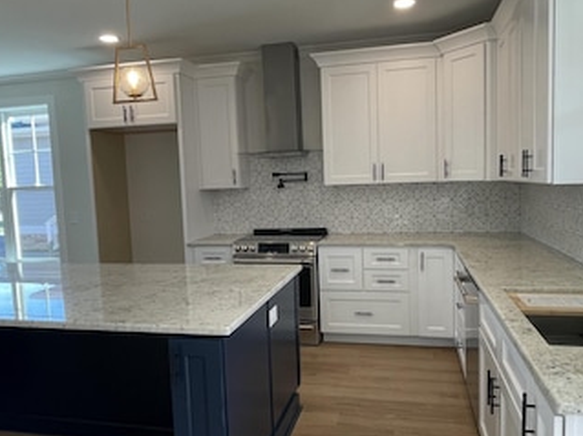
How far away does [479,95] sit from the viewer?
348cm

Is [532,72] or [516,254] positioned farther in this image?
[516,254]

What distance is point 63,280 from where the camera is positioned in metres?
2.65

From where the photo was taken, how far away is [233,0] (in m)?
3.22

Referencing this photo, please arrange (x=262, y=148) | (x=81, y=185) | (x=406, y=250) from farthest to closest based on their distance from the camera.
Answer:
(x=81, y=185)
(x=262, y=148)
(x=406, y=250)

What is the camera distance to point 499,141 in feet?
10.5

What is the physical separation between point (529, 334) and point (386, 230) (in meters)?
2.87

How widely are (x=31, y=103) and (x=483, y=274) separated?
502 cm

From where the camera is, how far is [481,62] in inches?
134

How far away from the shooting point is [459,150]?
146 inches

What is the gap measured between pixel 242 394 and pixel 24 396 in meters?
1.63

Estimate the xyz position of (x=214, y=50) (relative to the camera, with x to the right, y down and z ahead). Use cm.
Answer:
(-72, -160, 449)

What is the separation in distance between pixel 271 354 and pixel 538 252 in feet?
6.21

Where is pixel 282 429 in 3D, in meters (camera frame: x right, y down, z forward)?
(-0.04, 1.13, 2.48)

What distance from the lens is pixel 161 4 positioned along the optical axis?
3241mm

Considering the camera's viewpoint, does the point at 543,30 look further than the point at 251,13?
No

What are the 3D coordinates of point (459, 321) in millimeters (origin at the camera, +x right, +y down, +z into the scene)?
(1175, 724, 3198)

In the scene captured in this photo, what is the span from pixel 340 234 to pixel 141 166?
2361 mm

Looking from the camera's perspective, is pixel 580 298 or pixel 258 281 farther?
pixel 258 281

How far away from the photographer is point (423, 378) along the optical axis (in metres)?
3.22

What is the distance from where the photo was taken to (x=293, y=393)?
2.77m

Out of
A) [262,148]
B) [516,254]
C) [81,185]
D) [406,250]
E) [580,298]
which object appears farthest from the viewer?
[81,185]

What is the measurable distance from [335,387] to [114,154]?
3353mm
